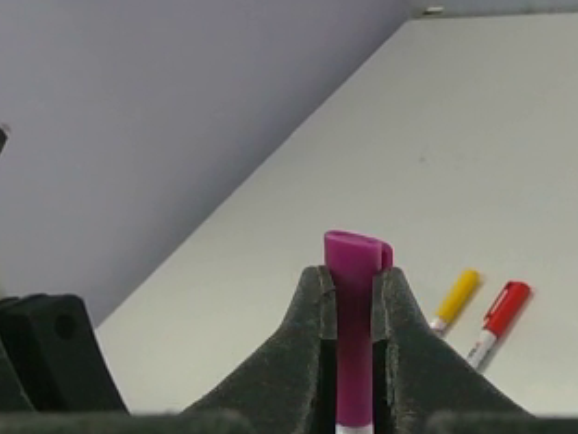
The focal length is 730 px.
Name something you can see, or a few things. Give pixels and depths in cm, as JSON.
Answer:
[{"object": "red-capped pen", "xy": [501, 316], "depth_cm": 43.9}, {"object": "purple cap", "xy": [356, 308], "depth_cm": 11.8}, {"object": "yellow-capped pen", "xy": [454, 297], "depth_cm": 47.7}]

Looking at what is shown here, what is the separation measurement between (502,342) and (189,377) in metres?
0.272

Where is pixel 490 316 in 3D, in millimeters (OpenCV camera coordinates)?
(125, 61, 442)

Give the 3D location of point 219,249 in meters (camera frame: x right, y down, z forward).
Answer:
(-0.067, 0.032, 0.735)

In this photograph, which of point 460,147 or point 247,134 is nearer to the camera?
point 460,147

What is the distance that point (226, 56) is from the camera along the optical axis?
0.815m

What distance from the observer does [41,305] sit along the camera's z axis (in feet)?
0.693

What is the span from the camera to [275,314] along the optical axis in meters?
0.595

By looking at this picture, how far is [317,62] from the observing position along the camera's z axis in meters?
0.874

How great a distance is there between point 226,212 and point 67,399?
0.584 meters

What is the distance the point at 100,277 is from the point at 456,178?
0.400m

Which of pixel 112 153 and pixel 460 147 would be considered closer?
pixel 460 147

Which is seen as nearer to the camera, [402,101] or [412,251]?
[412,251]

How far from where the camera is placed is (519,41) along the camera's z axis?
0.696 m

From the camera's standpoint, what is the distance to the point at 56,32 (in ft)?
2.372

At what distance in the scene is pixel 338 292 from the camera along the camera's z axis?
130 millimetres

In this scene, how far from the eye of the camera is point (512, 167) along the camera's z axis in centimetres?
55.5

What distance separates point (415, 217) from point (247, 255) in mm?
183
